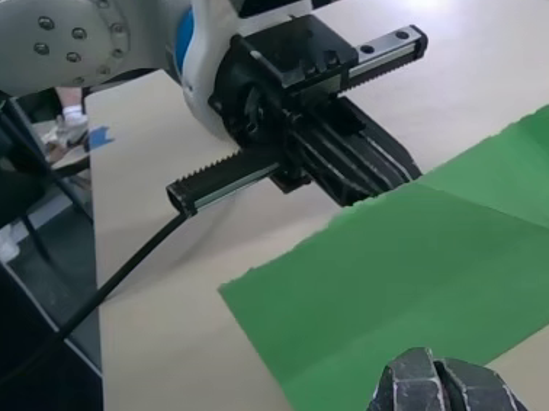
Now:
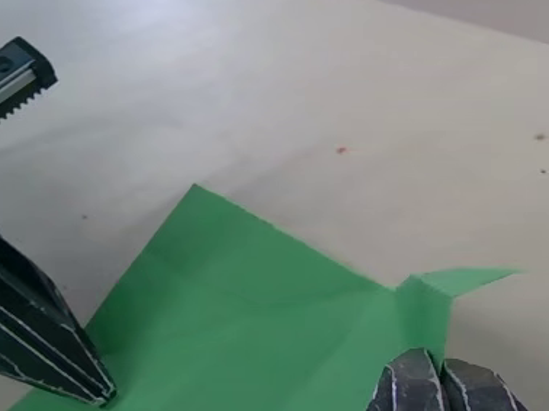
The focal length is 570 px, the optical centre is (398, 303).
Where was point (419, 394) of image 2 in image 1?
on the gripper
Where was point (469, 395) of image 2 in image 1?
on the gripper
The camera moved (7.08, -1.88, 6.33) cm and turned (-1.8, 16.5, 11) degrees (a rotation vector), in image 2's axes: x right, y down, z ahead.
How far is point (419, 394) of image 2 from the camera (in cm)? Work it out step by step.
Same point in image 1: it moves with the camera, so can't triangulate
Depth by eye ≈ 7.6 cm
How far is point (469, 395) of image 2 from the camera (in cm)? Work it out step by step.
Same point in image 1: it moves with the camera, so can't triangulate
Depth by eye ≈ 7.5 cm
